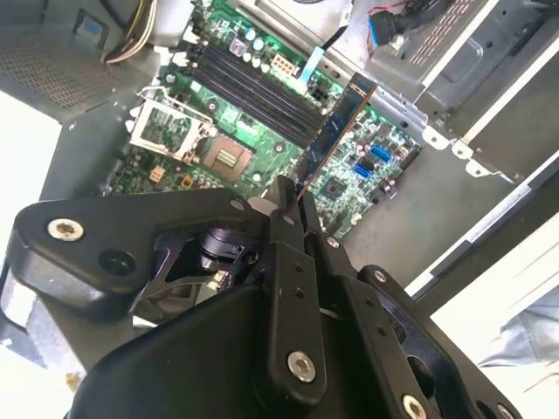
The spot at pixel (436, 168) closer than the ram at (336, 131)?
No.
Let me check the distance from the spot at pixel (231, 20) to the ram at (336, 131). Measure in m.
Straight line: 0.200 meters.
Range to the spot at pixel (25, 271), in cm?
The spot at pixel (25, 271) sits about 6.4 centimeters away.
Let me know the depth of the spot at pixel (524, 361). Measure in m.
About 0.810 meters from the camera.
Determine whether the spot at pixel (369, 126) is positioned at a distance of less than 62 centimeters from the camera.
Yes.
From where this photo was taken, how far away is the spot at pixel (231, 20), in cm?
Approximately 28.7 centimeters.
